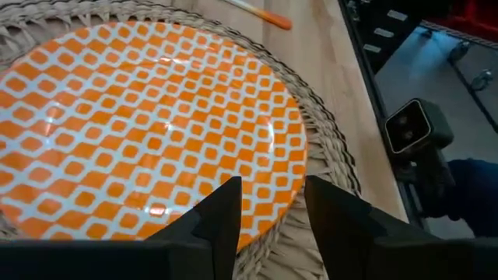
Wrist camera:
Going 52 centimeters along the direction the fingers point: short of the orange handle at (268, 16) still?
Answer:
No.
